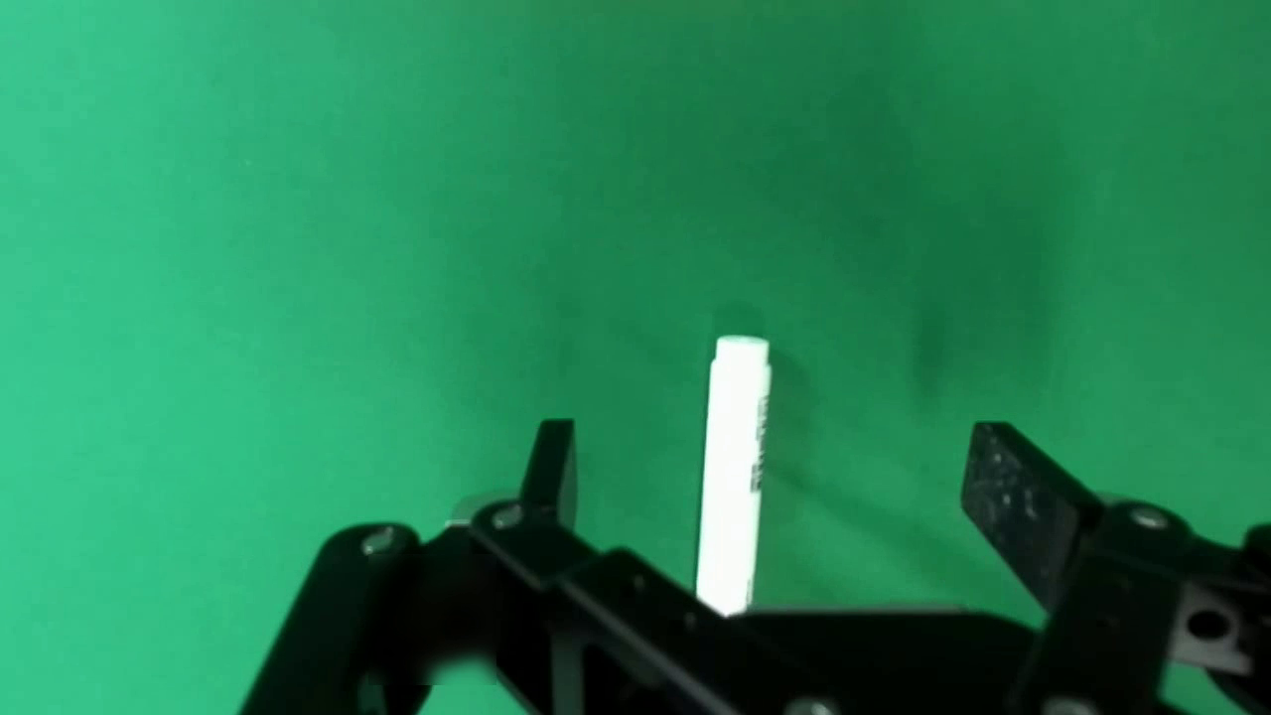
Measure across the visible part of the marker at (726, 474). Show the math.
Actual size: about 1.5 cm
Edges: (703, 472), (760, 477)
Apparent size = sqrt((760 - 703)^2 + (477 - 472)^2) = 57 px
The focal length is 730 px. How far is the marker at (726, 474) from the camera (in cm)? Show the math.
Distance = focal length * actual size / apparent size = 730 * 1.5 / 57 = 19.2 cm
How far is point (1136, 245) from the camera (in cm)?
17.9
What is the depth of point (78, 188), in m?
0.187
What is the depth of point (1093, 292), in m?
0.182
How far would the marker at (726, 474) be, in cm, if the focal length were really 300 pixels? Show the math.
Distance = focal length * actual size / apparent size = 300 * 1.5 / 57 = 7.9 cm
